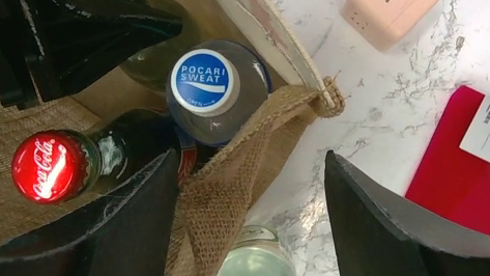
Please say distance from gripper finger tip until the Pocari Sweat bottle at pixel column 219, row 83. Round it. ~5 cm
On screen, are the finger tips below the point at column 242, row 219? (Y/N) N
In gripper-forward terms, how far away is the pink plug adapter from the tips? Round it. ~20 cm
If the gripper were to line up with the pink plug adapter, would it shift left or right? right
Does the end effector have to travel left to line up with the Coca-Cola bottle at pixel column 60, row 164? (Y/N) Y
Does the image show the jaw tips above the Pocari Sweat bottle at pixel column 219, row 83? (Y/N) N
